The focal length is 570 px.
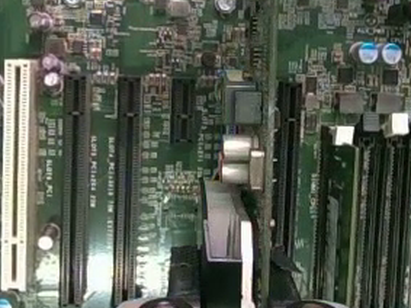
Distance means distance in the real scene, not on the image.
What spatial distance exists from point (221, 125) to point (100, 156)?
0.159 ft

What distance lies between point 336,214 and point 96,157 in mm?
96

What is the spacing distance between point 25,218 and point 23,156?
0.02 m

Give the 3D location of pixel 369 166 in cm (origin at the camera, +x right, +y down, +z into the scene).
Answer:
(6.5, 0.5, 22.9)

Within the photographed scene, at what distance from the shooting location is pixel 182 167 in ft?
0.74

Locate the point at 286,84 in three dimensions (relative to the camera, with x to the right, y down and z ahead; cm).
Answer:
(3.1, -2.7, 21.7)

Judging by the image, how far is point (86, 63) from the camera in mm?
218

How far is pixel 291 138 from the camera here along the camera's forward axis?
223 millimetres

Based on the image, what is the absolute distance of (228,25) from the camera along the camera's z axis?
22.0 centimetres

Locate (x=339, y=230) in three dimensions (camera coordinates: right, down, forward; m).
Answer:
(0.053, 0.030, 0.232)

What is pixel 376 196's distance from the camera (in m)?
0.23

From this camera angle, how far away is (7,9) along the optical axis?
0.21 m

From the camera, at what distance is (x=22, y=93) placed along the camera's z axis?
0.20 m

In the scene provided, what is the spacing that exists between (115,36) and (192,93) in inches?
1.46

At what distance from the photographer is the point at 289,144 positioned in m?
0.22

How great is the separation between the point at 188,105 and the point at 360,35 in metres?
0.07

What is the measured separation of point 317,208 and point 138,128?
7.8 cm

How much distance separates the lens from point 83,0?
0.700ft
